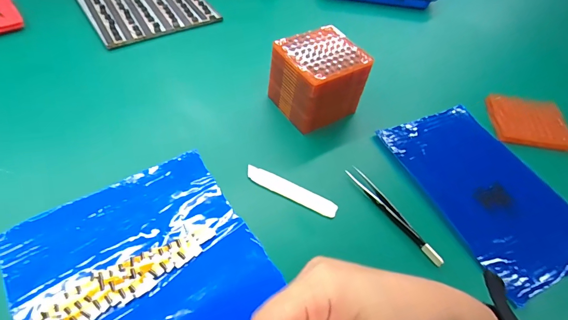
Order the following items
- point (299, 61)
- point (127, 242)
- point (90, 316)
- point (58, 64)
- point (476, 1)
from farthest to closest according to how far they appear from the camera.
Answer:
point (476, 1), point (58, 64), point (299, 61), point (127, 242), point (90, 316)

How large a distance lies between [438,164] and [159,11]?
0.474 m

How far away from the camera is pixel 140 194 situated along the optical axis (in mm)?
348

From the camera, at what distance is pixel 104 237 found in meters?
0.320

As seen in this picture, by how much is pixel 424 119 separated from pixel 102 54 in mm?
449

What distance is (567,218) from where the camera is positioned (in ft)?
1.219

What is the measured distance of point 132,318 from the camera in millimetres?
277

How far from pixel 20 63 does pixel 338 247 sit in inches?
18.61

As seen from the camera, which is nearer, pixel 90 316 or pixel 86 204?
pixel 90 316

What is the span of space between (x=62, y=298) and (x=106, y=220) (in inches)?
2.96

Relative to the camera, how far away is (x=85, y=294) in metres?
0.283

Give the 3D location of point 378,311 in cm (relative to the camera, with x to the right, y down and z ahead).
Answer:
(4.7, 7.5, 17.1)

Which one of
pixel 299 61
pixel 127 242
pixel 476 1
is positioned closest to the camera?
pixel 127 242

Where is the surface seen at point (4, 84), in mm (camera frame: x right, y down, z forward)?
(-353, -96, 436)

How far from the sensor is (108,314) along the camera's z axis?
0.277m

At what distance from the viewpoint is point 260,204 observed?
1.137 ft

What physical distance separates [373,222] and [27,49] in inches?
20.00

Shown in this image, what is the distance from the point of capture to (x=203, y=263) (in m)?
0.309

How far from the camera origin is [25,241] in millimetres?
308

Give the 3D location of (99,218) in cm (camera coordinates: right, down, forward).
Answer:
(-17.7, 5.7, 33.0)

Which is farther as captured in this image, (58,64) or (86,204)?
(58,64)

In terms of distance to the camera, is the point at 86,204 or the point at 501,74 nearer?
the point at 86,204

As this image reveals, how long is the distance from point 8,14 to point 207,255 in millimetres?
486
